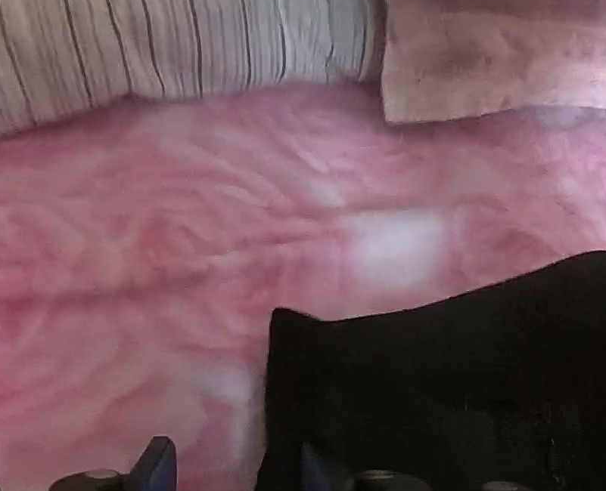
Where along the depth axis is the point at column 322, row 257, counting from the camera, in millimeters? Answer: The depth is 212 millimeters.
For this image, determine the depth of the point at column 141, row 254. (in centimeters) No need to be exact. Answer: That's 19 centimeters.
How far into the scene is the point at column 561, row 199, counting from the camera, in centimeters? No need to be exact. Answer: Around 29 centimeters.
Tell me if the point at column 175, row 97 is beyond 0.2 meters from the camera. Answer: Yes
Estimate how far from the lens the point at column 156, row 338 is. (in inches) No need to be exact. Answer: That's 7 inches.
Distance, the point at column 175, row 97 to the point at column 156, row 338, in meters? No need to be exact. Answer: Around 0.12 meters, point to point.
